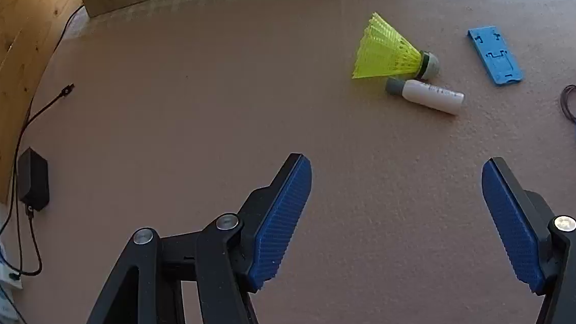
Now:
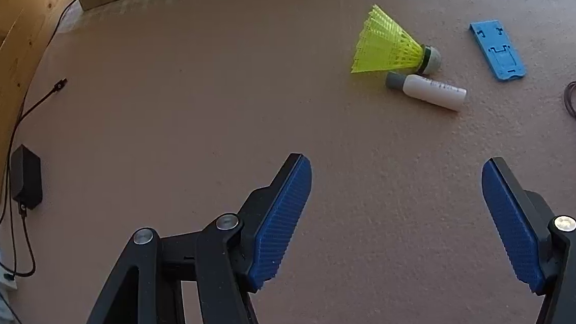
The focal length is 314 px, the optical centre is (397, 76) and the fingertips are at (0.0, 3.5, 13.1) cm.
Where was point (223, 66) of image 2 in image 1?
[228, 73]
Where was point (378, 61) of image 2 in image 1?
[378, 67]
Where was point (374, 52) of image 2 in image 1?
[374, 59]
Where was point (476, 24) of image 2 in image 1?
[474, 30]
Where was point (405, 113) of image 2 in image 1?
[404, 117]
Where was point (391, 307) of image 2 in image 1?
[391, 306]
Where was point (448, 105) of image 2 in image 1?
[446, 109]
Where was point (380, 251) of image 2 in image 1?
[380, 250]
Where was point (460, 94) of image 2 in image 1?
[457, 98]
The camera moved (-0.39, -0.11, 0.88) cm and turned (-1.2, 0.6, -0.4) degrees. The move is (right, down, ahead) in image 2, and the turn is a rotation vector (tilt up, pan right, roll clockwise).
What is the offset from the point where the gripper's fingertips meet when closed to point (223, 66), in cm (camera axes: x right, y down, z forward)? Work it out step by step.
Same point in image 1: (228, 73)
Lens distortion: too large to triangulate
Depth ≈ 28.9 cm
Right of the camera ≈ -18.0 cm
Down from the camera ≈ -1.0 cm
From the fingertips = (right, down, depth) − fingertips = (-18.0, -1.0, 28.9) − (0.0, 3.5, 13.1) = (-18.0, -4.5, 15.8) cm
If I closed now, would that point be between the fingertips? no
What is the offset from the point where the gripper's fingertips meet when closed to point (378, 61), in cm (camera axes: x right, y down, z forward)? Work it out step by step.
Same point in image 1: (378, 67)
Lens distortion: small
Corrected for the turn = (378, 67) rotated by (1.2, -0.6, 0.4) degrees = (375, 60)
Shift in x = 375 − 378 = -3 px, too small to triangulate
Depth ≈ 26.8 cm
Right of the camera = (x − centre x) × depth ÷ focal length = (378 − 397) × 26.8 ÷ 314 = -1.6 cm
Down from the camera = (y − centre y) × depth ÷ focal length = (61 − 76) × 26.8 ÷ 314 = -1.3 cm
From the fingertips = (right, down, depth) − fingertips = (-1.6, -1.3, 26.8) − (0.0, 3.5, 13.1) = (-1.6, -4.8, 13.7) cm
If I closed now, would that point be between the fingertips? no
